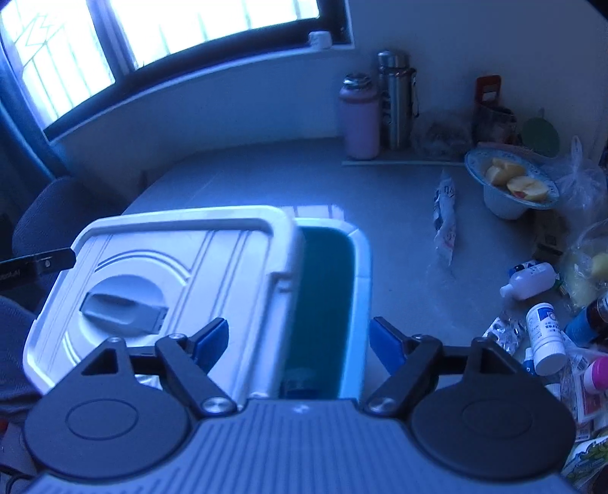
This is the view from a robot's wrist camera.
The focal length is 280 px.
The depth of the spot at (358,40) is 0.473 m.
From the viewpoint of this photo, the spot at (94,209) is 0.835 m away.
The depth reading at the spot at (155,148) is 0.768 m.
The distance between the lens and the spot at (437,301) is 0.360 m.
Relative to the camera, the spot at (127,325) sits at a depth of 0.198 m.
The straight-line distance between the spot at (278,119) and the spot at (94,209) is 0.751 m.
